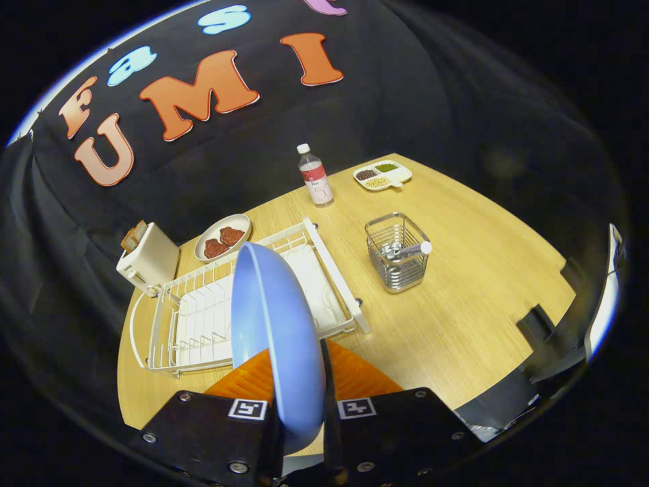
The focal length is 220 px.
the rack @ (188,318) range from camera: 0.406 m
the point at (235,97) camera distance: 0.507 m
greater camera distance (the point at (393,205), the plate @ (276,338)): the point at (393,205)
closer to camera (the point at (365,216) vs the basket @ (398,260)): the basket @ (398,260)
